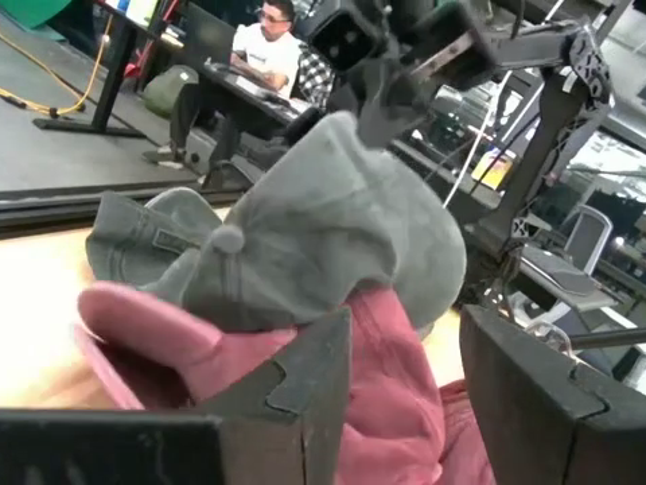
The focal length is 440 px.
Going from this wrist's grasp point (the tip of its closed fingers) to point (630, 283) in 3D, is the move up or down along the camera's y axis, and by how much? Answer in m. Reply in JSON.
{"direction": "down", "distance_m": 0.313}

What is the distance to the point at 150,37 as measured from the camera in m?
2.230

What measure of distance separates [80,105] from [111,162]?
676 mm

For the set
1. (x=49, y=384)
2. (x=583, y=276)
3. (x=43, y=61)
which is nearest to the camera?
(x=49, y=384)

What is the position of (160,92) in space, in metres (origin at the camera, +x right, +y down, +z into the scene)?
(-1.252, -1.167, 3.483)

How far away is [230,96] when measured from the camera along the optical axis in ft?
7.971

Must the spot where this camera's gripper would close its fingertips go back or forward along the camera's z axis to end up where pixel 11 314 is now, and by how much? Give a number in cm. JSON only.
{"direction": "forward", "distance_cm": 18.4}

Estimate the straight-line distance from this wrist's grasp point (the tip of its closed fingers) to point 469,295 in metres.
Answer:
0.672

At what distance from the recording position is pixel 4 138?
2211 millimetres

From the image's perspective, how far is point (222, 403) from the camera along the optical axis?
6.0cm

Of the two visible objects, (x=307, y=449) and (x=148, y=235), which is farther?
(x=148, y=235)

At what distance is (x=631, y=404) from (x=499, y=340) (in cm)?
2.6

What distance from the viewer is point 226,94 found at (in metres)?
2.461

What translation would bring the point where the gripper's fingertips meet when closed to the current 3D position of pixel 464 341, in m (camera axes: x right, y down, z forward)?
(0.011, 0.000, -0.020)

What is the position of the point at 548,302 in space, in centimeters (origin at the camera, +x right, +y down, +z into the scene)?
(55.9, 14.8, 103.6)

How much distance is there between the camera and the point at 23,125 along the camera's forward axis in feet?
7.843

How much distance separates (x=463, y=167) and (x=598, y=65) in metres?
0.679

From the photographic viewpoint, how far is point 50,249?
0.357m

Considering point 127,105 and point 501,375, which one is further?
point 127,105

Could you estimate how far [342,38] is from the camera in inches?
14.19

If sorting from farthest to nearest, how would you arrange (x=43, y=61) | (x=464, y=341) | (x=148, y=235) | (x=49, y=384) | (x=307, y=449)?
(x=43, y=61)
(x=148, y=235)
(x=49, y=384)
(x=464, y=341)
(x=307, y=449)

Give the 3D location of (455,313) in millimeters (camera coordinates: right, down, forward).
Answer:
(227, 121, 728)

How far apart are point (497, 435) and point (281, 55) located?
2.839 m

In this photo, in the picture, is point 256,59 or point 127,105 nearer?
point 256,59

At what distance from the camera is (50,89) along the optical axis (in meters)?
2.887

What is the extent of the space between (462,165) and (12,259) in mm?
1208

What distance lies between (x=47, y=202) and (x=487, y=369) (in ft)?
1.329
